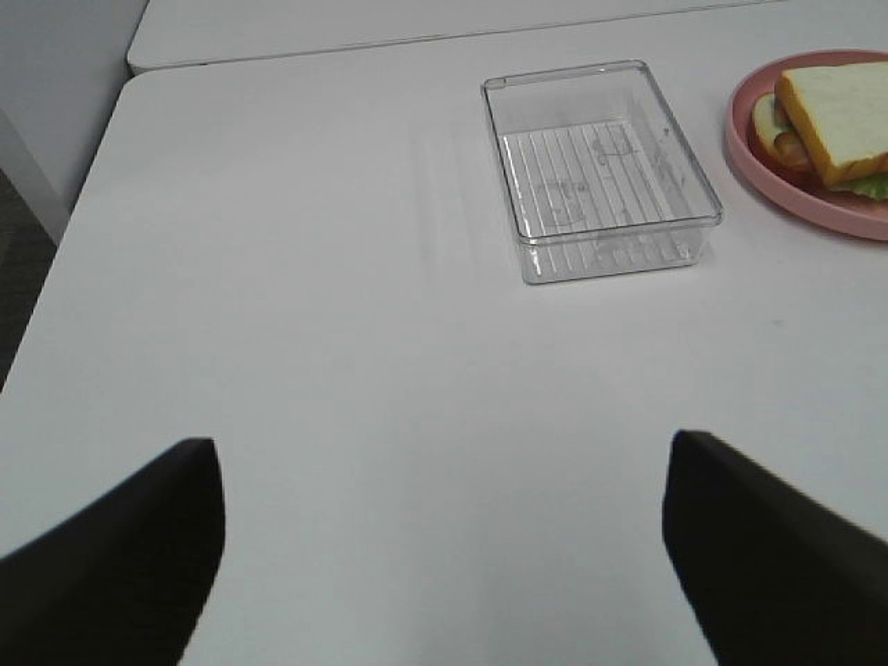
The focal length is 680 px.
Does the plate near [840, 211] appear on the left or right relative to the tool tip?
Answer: Right
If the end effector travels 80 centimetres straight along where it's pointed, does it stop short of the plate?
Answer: No
